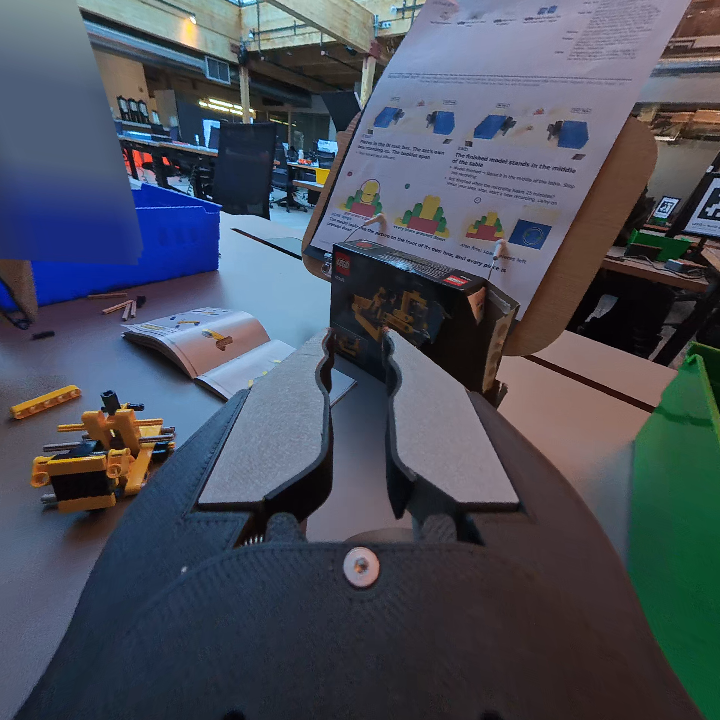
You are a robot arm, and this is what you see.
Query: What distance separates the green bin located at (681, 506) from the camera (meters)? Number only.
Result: 0.159
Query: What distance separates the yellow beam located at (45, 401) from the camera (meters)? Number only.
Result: 0.229
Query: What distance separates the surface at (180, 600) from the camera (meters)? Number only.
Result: 0.046
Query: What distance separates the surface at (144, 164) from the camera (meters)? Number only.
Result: 4.631
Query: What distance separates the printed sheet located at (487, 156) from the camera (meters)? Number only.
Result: 0.318
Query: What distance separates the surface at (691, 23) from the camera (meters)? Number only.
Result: 4.022
